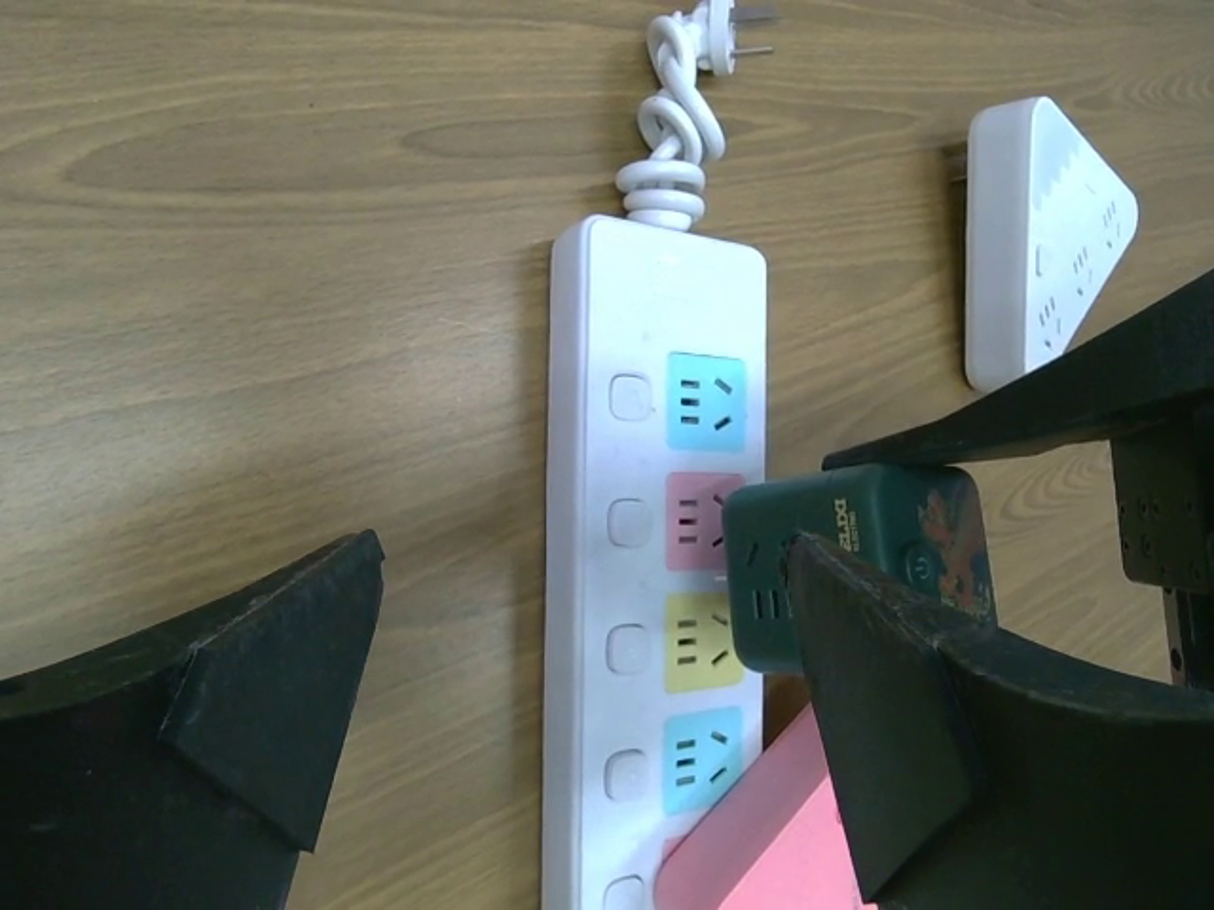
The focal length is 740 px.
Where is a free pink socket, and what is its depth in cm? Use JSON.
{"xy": [693, 493], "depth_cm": 25.9}
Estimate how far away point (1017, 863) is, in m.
0.07
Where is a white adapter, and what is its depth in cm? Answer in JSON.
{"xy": [1051, 222], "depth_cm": 35.0}
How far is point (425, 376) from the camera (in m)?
0.24
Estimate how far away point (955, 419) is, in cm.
18.7
